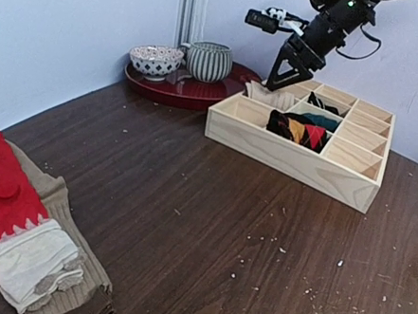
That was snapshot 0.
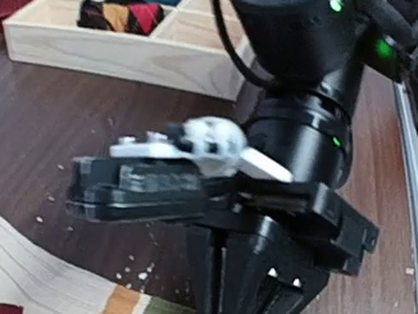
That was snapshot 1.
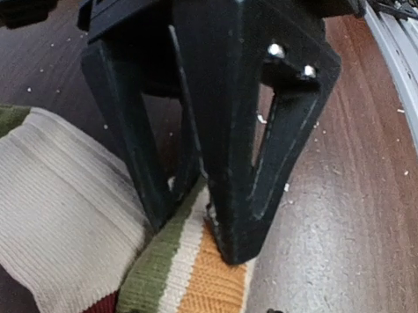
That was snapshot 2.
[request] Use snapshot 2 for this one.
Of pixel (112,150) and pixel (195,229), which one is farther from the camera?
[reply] Pixel (112,150)
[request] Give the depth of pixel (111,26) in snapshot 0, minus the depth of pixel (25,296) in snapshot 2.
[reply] 48.6cm
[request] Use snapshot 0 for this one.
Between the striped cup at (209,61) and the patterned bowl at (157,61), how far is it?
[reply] Approx. 11.1cm
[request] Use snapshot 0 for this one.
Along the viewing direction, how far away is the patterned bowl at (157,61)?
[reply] Approx. 61.3cm
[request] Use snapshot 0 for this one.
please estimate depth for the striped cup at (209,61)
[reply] Approx. 64.8cm
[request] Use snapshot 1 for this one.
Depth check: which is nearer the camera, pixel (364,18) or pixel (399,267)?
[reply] Pixel (364,18)
